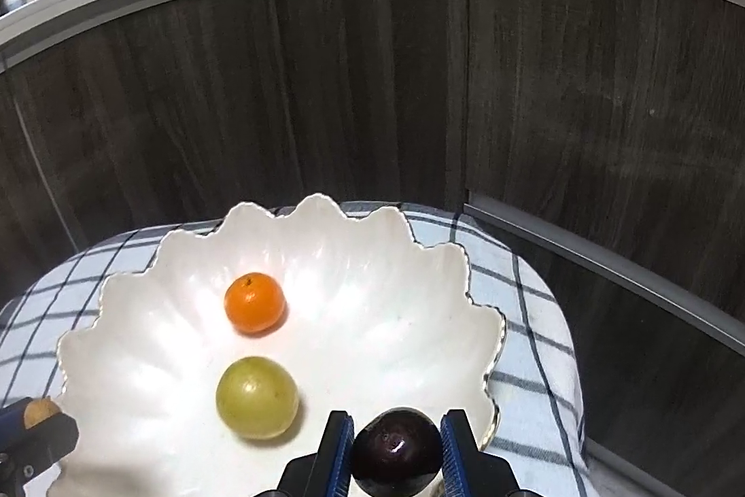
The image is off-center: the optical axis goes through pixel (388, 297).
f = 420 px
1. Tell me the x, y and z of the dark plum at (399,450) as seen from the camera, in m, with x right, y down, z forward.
(0.001, 0.036, 0.103)
